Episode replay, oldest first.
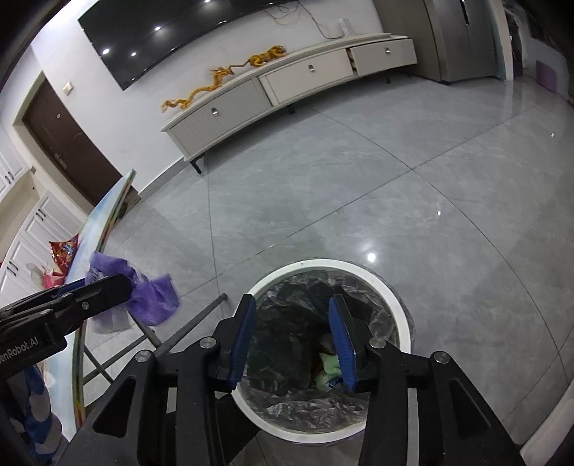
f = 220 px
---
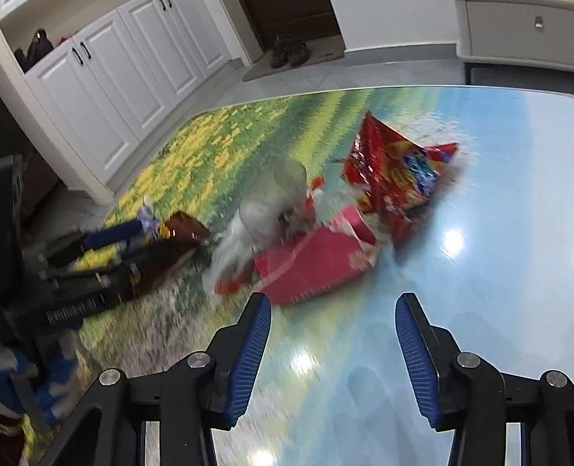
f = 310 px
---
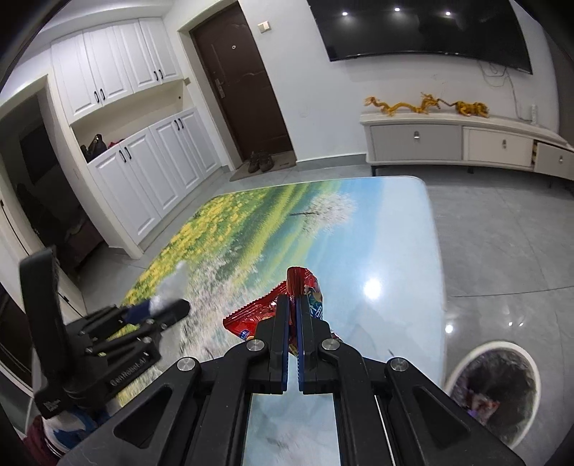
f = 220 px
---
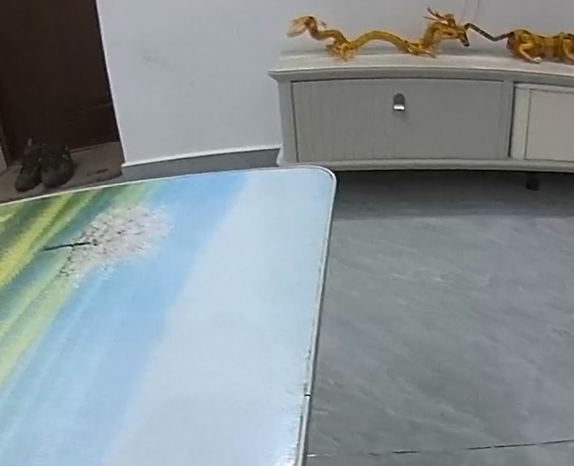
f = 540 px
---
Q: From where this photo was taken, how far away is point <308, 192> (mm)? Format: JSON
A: {"estimate_mm": 468}
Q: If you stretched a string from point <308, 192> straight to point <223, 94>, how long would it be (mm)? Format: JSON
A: {"estimate_mm": 1333}
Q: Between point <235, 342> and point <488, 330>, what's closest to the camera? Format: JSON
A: {"estimate": "point <235, 342>"}
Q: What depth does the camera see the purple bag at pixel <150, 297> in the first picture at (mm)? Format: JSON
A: {"estimate_mm": 109}
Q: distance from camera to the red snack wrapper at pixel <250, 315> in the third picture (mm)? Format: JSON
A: {"estimate_mm": 144}
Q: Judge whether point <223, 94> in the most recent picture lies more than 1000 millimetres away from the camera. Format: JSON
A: {"estimate": true}
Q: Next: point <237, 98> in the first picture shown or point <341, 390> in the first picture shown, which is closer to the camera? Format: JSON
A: {"estimate": "point <341, 390> in the first picture shown"}
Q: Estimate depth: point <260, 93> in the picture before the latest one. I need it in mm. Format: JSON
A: {"estimate_mm": 1941}
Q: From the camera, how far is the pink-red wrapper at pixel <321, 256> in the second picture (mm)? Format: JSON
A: {"estimate_mm": 163}
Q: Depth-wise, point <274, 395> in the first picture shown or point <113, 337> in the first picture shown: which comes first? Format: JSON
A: {"estimate": "point <274, 395> in the first picture shown"}
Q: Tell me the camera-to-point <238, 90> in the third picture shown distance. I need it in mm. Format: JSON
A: {"estimate_mm": 1981}
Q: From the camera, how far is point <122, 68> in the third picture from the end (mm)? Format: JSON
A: {"estimate_mm": 1515}
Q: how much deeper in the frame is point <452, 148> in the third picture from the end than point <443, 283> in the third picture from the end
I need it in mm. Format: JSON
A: {"estimate_mm": 32}
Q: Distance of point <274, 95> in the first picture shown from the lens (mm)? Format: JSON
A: {"estimate_mm": 1097}
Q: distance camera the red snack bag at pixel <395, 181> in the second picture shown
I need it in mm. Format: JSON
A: {"estimate_mm": 184}
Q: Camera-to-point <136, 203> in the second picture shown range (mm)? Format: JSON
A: {"estimate_mm": 386}
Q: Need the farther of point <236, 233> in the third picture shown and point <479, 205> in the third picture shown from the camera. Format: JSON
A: {"estimate": "point <479, 205> in the third picture shown"}
